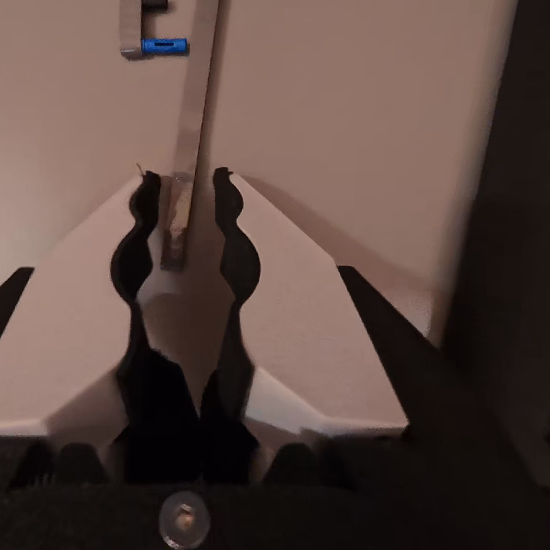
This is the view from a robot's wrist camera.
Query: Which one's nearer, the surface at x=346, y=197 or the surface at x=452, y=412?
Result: The surface at x=452, y=412.
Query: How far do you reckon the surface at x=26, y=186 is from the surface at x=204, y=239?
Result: Approx. 69 mm.
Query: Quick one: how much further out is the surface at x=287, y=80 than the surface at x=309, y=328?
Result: Approx. 65 mm.
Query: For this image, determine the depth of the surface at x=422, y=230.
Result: Approx. 161 mm.
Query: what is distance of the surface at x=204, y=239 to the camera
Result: Approx. 150 mm.
